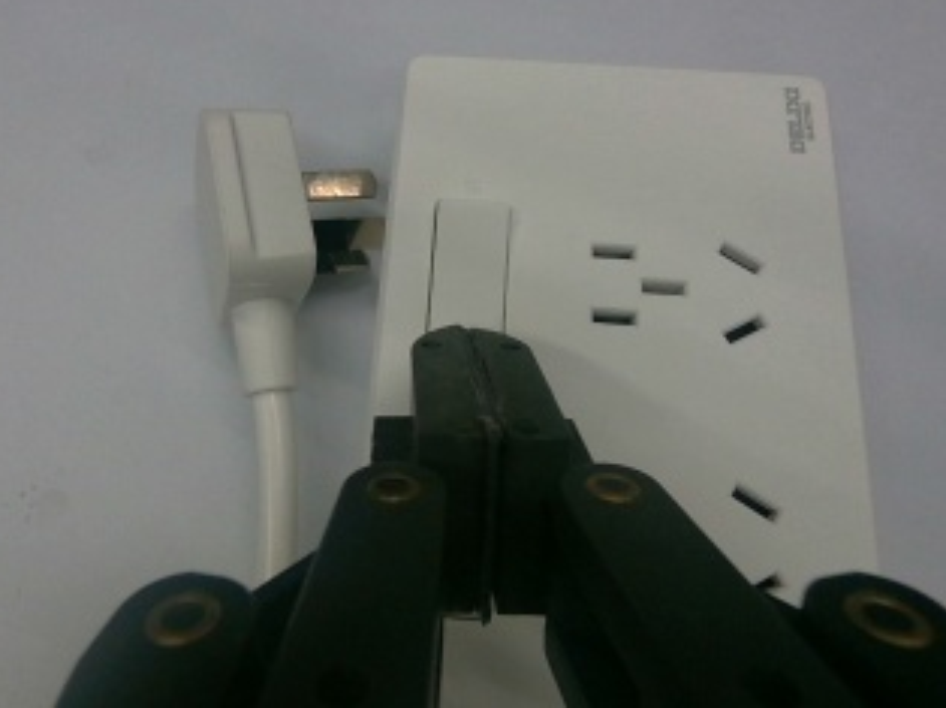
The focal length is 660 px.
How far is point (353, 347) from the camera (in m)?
0.141
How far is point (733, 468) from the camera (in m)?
0.108
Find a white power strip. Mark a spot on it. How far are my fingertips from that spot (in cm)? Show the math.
Where the fingertips would meet: pixel (457, 396), depth ≈ 11.2 cm
White power strip: pixel (616, 227), depth ≈ 12.0 cm
Ahead = object depth - fingertip depth = 12.0 - 11.2 = 0.8 cm
Right of the fingertips ≈ 3.0 cm
Down from the fingertips ≈ -3.0 cm
Distance = √(ahead² + right² + down²) = √(0.8² + 3.0² + (-3.0)²) = 4.3 cm
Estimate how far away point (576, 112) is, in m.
0.126
